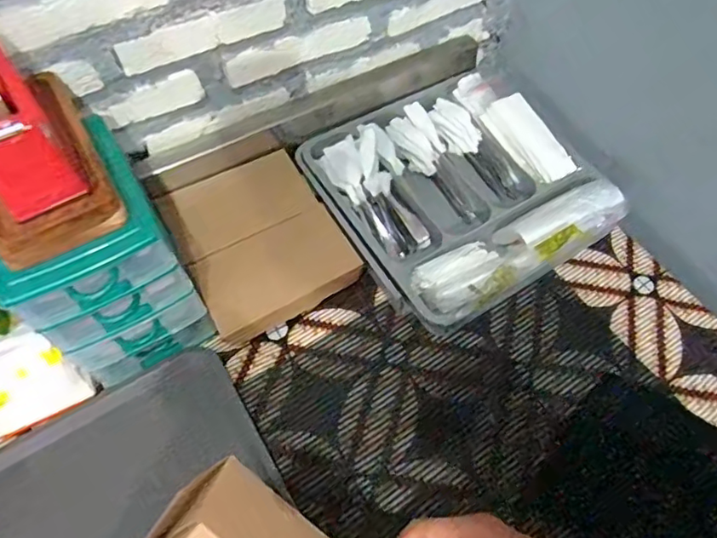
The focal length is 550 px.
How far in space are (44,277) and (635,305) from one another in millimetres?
639

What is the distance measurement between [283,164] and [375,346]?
11.19 inches

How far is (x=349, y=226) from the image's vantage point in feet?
2.339

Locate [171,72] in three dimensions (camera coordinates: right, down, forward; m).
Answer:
(-0.215, -0.234, 0.670)

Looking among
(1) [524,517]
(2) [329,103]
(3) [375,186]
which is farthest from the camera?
(2) [329,103]

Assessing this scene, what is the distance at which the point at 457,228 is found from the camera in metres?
0.743

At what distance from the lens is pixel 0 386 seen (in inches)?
25.15

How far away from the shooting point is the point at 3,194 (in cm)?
47.6

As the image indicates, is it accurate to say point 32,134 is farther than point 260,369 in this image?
No

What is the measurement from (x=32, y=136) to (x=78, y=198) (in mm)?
60

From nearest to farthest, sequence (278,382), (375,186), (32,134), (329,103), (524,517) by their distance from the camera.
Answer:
(32,134), (524,517), (278,382), (375,186), (329,103)

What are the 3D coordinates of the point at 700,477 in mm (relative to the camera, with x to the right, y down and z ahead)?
(363, 219, 558)

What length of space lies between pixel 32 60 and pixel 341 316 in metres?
0.422

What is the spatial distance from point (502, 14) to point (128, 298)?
26.88 inches

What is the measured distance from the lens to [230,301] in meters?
0.679

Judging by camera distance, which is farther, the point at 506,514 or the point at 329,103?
the point at 329,103

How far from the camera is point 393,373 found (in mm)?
659

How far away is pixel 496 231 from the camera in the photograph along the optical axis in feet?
2.338

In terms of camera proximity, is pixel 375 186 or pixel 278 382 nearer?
pixel 278 382

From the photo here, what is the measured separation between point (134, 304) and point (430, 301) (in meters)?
0.305

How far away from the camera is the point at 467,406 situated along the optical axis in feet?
2.056

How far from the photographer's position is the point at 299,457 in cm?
61.0

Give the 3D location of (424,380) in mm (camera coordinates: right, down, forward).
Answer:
(81, 129, 649)
